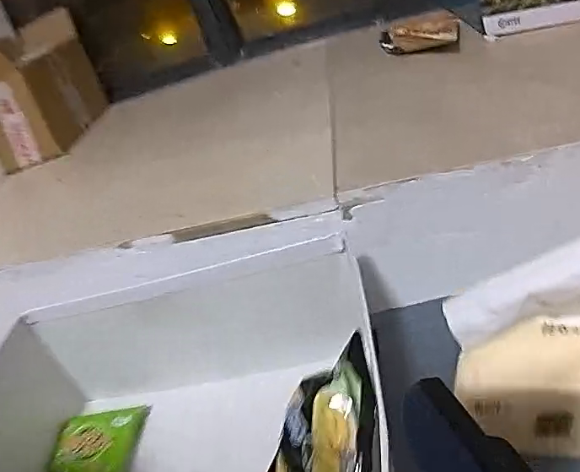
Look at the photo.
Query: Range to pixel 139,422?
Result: That's 40.9 cm.
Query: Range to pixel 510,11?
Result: That's 56.6 cm.
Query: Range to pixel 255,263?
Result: That's 37.6 cm.
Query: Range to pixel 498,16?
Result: That's 57.2 cm.
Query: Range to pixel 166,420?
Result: That's 41.4 cm.
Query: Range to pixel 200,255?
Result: That's 42.0 cm.
